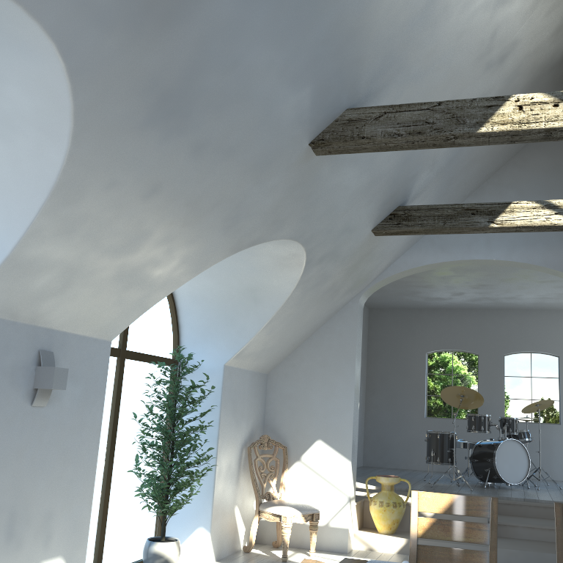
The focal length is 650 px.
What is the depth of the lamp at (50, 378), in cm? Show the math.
Edge pixels: (50, 351), (44, 406)
Actual span ≈ 32.6 cm
Span in the image = √((50 - 44)² + (406 - 351)²) = 55 px
Distance from the camera = focal length · actual span / span in the image = 650 · 32.6 / 55 = 385.3 cm
